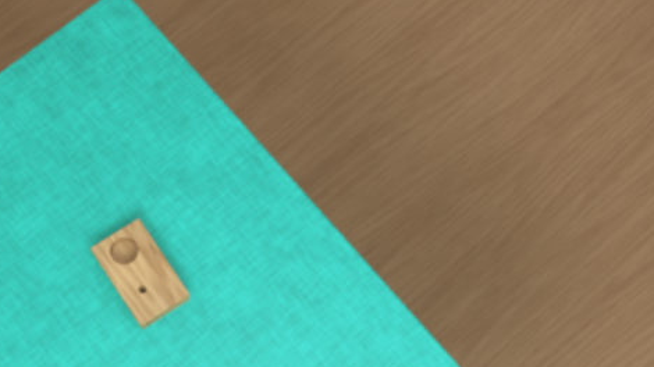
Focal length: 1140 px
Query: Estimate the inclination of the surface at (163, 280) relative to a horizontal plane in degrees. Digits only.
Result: 0
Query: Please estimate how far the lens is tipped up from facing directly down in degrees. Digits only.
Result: 19
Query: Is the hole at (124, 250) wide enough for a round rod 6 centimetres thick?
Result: No.
